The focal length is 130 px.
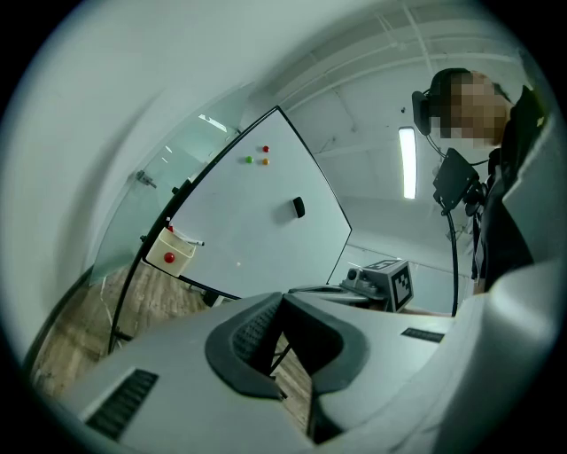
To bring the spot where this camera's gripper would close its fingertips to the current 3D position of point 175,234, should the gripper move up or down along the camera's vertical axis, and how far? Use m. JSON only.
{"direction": "up", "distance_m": 0.027}

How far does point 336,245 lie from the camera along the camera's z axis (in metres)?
1.020

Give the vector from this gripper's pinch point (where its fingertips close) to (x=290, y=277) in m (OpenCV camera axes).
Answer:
(0.033, 0.240, 0.644)

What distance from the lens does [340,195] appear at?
12.030 feet

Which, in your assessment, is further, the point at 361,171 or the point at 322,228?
the point at 361,171

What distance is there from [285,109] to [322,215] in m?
2.612

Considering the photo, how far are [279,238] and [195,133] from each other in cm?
126.7

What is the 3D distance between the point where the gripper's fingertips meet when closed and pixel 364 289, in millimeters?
133

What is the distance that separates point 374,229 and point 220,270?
3.313 m

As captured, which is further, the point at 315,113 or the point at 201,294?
the point at 315,113

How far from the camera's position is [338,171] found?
293.7 cm

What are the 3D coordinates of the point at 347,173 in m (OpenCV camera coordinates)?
(1.509, -1.254, 2.826)

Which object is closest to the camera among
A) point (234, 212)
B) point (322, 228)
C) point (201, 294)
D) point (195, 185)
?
point (195, 185)

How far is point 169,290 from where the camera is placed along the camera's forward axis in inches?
46.41

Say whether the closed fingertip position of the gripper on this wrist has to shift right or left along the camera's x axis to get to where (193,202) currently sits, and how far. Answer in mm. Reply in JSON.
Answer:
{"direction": "left", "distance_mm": 320}

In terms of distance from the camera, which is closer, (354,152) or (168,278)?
(168,278)

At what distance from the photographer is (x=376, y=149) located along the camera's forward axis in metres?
1.921

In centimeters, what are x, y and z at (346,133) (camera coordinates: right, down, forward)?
(115.3, -169.4, 199.8)

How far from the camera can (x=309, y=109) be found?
1957mm

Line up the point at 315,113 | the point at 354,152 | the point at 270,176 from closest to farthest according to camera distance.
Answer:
the point at 270,176
the point at 315,113
the point at 354,152

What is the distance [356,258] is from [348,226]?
2165 millimetres

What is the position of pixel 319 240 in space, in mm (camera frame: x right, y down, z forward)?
(242, 92, 871)

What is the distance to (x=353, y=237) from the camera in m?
3.061

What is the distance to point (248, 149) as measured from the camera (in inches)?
19.53

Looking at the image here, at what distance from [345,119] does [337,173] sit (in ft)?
4.480

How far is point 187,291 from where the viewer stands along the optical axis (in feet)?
4.657

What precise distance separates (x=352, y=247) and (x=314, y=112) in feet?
9.774
